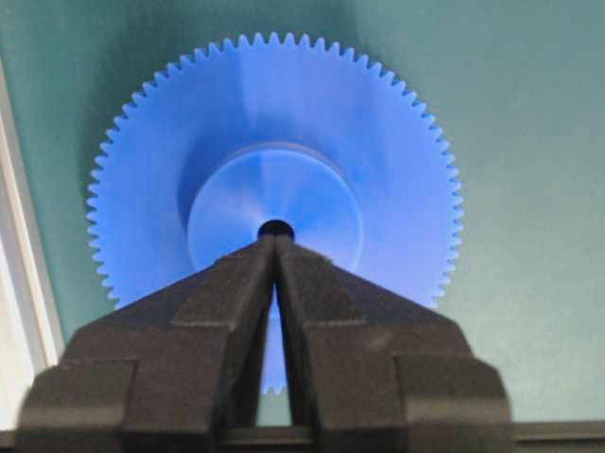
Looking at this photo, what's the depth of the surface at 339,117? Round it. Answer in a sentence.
It's roughly 20 centimeters from the lens.

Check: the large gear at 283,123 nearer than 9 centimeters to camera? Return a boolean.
false

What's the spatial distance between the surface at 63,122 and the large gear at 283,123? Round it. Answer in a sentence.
It comes to 8 centimeters.

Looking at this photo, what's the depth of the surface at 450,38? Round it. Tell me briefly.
Approximately 20 centimeters.

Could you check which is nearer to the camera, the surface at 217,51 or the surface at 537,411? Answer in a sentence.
The surface at 217,51 is closer to the camera.

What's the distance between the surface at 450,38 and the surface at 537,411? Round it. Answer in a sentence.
The distance is about 15 centimeters.

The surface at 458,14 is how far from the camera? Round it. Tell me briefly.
Estimated at 20 centimeters.

